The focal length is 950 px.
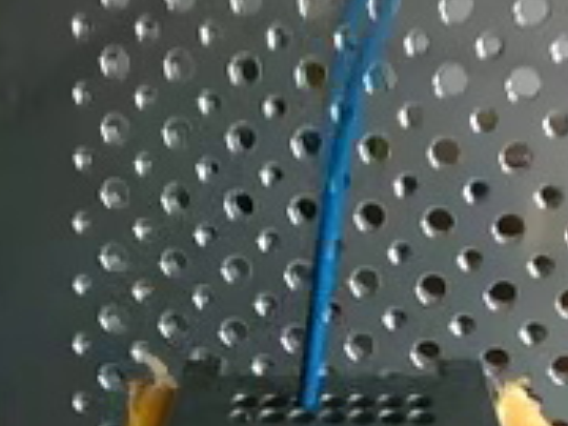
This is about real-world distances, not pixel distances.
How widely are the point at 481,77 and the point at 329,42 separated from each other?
44mm

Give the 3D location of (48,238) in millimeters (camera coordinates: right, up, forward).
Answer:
(-75, -8, 305)

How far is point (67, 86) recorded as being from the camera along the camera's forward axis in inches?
11.66

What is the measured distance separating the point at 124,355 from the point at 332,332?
2.72 inches

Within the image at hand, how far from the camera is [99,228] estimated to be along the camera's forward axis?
0.300m

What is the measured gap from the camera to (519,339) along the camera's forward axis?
273 millimetres

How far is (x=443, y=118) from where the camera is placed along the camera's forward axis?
270 millimetres

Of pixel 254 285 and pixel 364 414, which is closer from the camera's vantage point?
pixel 364 414

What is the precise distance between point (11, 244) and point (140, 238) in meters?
0.044

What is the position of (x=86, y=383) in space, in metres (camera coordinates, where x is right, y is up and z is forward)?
(-0.064, -0.056, 0.309)

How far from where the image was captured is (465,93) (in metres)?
0.268

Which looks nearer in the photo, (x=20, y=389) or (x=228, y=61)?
(x=228, y=61)

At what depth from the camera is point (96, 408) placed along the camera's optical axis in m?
0.309

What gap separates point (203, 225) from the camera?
0.958 ft

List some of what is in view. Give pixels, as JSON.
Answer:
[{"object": "blue cable", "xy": [323, 250]}]

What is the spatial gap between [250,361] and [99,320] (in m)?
0.051

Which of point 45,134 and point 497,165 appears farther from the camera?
point 45,134

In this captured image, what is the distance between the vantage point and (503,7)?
263 mm
